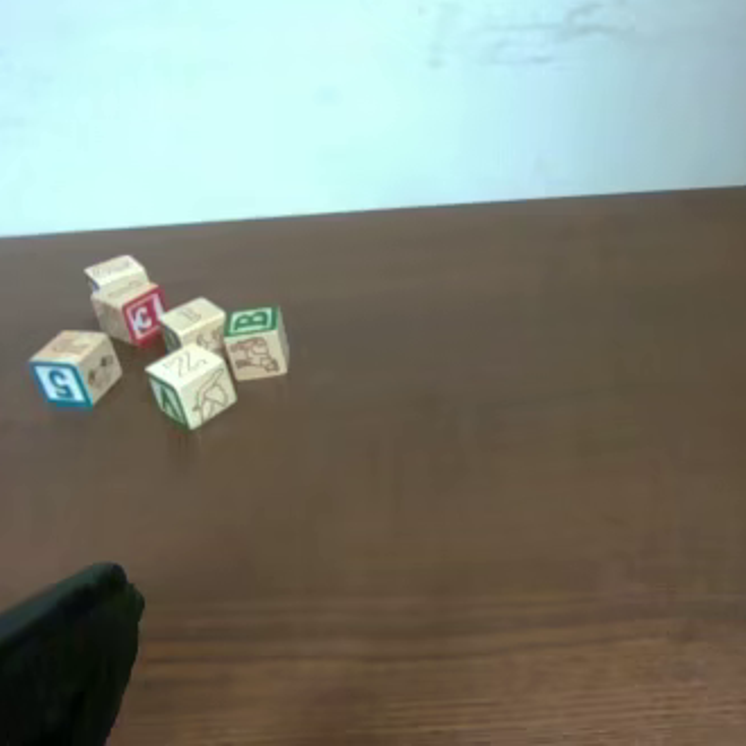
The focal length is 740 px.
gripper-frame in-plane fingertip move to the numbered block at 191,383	Left by 0.154 m / down by 0.109 m.
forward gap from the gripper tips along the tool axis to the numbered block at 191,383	0.264 m.
